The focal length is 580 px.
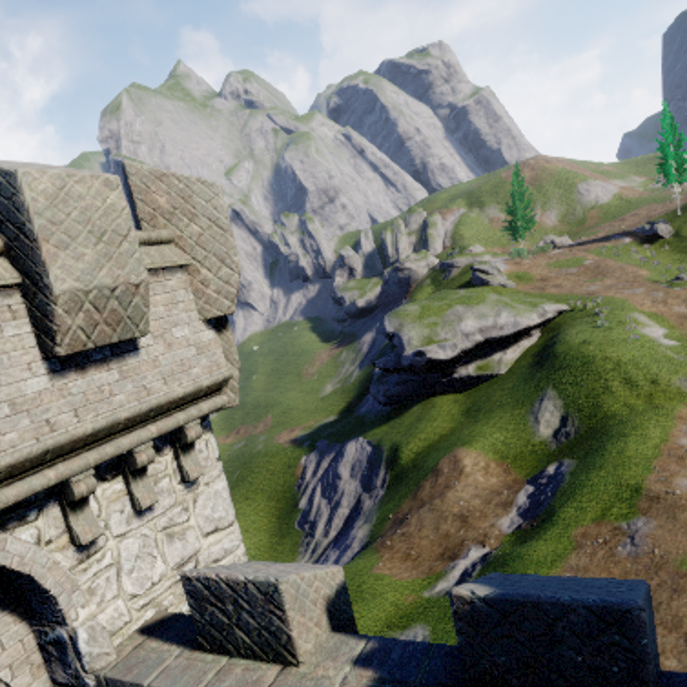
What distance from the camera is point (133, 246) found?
6.65 m

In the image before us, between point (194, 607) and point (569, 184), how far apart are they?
280ft

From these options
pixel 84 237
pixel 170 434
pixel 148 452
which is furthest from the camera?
pixel 170 434

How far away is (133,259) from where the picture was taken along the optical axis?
6.61 m

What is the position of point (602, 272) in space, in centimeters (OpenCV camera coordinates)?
(2262, -584, 5651)

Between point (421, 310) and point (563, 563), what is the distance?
27152 mm

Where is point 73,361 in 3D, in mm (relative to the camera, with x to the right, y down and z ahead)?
(-2997, 205, 6188)

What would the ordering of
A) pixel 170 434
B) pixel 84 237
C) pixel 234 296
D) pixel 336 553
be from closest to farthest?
pixel 84 237 → pixel 170 434 → pixel 234 296 → pixel 336 553

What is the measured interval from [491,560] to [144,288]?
26132 mm

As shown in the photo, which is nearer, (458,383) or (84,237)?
(84,237)

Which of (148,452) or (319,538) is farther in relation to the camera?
(319,538)

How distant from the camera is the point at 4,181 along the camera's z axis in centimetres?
556

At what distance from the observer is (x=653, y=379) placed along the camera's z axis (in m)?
35.9

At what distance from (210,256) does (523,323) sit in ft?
134

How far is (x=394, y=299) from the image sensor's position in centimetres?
7314

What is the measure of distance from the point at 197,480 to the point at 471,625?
4900 mm

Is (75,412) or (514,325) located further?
(514,325)

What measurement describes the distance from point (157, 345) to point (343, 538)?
36374 millimetres

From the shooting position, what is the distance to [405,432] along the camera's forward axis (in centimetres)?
4486

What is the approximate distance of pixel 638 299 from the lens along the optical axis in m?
46.9

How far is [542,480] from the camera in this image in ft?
109

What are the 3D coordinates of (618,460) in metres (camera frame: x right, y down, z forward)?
(13.53, 6.01, 30.36)

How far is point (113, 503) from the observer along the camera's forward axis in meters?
6.85
